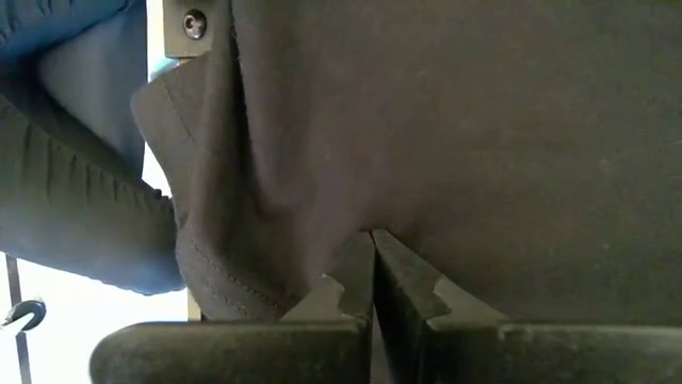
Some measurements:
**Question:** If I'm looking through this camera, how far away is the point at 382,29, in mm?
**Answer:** 107 millimeters

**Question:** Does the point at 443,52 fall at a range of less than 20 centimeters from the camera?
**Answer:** Yes

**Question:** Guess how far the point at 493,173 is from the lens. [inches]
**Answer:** 4.3 inches

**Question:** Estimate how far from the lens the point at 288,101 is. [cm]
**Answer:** 11.4 centimeters

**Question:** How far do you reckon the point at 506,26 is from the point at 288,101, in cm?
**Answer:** 7.1 centimeters

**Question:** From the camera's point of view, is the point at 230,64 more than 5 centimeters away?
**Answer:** Yes

